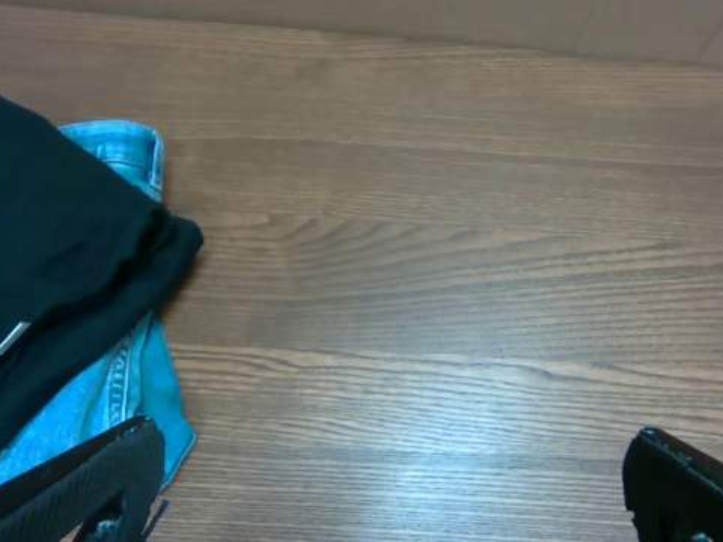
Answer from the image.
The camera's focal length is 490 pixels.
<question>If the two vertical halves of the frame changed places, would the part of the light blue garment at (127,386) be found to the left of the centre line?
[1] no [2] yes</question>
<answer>[1] no</answer>
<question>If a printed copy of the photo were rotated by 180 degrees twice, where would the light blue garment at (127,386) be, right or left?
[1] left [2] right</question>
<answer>[1] left</answer>
